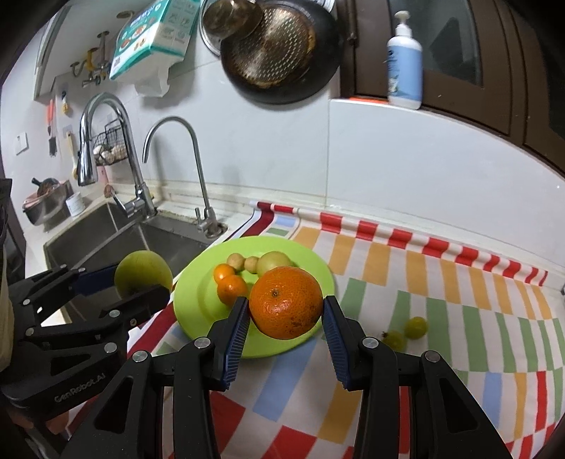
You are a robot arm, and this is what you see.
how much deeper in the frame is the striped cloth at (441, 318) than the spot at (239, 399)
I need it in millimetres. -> 61 mm, approximately.
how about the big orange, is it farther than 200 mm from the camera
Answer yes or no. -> No
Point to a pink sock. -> I can't answer that: there isn't a pink sock in the photo.
